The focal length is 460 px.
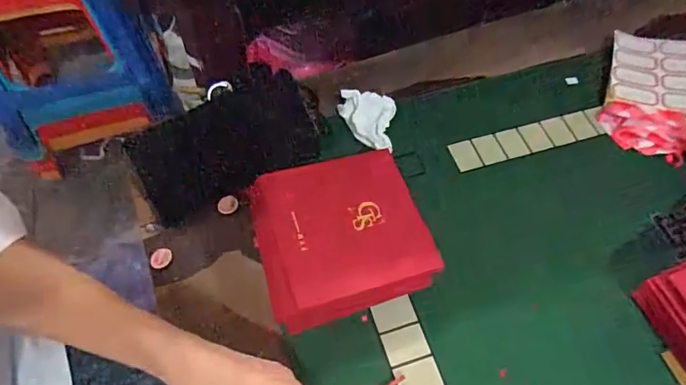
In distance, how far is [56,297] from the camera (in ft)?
1.076

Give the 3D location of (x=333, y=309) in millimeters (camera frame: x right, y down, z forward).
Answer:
(-9, 108, 422)

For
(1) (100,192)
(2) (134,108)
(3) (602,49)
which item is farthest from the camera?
(1) (100,192)

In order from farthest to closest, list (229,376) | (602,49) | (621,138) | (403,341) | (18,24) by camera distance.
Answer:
(18,24) > (602,49) > (621,138) > (403,341) > (229,376)

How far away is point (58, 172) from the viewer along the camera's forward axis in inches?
41.20

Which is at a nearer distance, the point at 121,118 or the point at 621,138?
the point at 621,138

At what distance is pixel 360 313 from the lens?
0.426 m

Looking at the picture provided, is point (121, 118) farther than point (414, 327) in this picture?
Yes

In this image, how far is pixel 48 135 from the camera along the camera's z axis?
0.973 metres

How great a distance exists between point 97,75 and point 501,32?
2.462 ft

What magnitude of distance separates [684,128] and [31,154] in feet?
3.837

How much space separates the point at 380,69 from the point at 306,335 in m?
0.344

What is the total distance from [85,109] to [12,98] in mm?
129

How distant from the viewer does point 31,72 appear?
0.864m

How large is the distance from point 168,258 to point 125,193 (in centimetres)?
69.9

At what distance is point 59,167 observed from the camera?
1.040 metres

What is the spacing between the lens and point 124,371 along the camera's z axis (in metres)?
0.485

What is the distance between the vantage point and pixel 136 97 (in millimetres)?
964

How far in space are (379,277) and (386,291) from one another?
0.018 m

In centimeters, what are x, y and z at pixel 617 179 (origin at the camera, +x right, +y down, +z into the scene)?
(30.6, -1.4, 51.3)

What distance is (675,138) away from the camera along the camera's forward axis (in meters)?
0.524

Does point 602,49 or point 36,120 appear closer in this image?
point 602,49

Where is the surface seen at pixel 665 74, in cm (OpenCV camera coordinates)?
(40.1, -14.7, 57.2)
